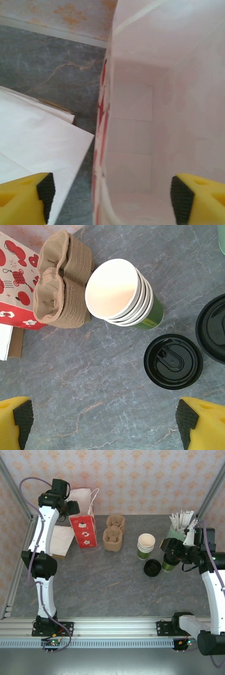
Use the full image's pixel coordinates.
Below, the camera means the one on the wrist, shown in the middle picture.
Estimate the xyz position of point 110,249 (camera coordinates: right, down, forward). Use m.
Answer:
(-0.005, -0.232, 0.478)

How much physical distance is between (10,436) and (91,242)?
1.804 feet

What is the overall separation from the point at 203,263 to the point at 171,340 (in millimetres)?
168

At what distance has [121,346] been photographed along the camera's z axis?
41.8cm

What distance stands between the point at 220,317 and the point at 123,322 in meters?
0.124

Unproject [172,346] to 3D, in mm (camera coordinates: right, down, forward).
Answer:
(101, 16, 316)

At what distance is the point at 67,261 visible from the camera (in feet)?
1.288

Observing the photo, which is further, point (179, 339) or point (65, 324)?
point (65, 324)

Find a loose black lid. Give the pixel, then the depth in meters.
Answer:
(173,361), 0.313 meters

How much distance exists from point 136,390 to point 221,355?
0.670 feet

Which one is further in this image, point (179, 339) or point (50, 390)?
point (50, 390)

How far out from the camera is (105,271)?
0.272 m

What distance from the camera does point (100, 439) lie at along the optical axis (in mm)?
410

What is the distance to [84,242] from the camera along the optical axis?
0.536 metres

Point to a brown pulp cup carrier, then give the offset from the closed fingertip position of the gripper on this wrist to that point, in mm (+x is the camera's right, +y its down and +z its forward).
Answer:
[62,281], offset (-99, -149, 275)

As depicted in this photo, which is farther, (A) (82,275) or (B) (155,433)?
(A) (82,275)

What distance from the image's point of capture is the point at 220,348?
207 millimetres

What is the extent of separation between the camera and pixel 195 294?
35.0cm

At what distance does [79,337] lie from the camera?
488 millimetres
